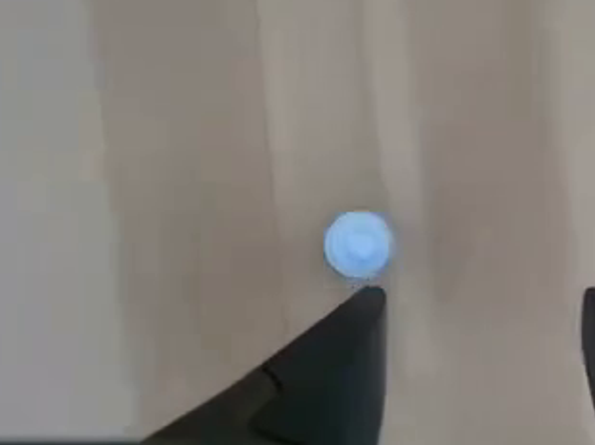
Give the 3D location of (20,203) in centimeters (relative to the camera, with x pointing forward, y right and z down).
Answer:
(19.5, -7.8, -0.6)

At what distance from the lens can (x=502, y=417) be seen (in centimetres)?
19.4

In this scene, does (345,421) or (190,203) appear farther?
(190,203)

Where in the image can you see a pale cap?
(358, 245)

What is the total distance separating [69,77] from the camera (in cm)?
19.4

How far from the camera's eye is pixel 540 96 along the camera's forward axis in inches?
7.48

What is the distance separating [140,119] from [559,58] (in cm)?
13.2

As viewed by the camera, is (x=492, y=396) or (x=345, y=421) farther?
(x=492, y=396)

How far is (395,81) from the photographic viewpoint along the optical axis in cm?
19.1

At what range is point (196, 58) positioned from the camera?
0.193 meters

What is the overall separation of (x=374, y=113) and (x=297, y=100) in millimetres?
24

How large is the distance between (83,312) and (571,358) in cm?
15.2

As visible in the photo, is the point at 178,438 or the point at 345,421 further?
the point at 345,421

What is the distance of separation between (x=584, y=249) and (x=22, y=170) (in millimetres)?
173

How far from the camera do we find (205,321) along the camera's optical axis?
19.5 cm

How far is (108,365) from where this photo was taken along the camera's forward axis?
196 millimetres

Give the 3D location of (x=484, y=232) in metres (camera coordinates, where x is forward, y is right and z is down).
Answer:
(0.192, 0.060, 0.003)

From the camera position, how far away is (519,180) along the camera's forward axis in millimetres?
191
